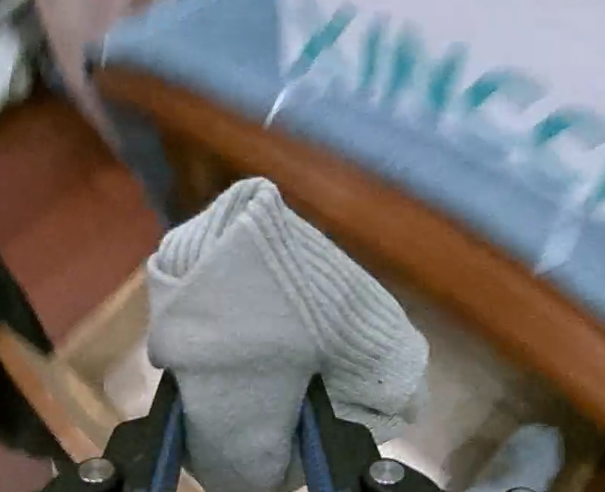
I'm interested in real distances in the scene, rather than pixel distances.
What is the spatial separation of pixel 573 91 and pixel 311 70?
0.428ft

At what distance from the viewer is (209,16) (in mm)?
275

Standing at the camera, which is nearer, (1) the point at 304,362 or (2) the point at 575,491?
(1) the point at 304,362

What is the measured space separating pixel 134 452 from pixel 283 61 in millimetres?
218

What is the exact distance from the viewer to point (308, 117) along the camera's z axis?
205 millimetres

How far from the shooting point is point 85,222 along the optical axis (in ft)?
2.59

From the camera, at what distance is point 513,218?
0.17 m

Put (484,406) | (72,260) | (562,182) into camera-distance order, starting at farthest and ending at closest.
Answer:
(72,260) > (484,406) > (562,182)

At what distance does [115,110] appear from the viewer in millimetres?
320

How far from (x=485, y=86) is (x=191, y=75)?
14.9cm

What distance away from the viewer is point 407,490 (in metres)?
0.07

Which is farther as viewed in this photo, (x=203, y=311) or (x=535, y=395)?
(x=535, y=395)

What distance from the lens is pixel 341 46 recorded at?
204 millimetres

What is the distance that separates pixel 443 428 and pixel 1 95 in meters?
1.11

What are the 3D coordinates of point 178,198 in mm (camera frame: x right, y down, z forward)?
(-115, -44, 416)

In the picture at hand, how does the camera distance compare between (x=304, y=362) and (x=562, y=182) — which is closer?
(x=304, y=362)

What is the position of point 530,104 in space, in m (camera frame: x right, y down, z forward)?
(0.097, -0.058, 0.169)

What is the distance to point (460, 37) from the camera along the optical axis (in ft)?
0.54

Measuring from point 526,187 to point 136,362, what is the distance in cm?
33.6

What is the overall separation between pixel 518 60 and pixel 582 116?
1.36 inches

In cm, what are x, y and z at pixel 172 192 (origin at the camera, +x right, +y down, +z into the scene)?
(-11.9, -4.9, 40.9)

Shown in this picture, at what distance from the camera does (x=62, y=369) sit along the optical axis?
0.30 m

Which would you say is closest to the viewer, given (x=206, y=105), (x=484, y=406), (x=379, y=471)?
(x=379, y=471)
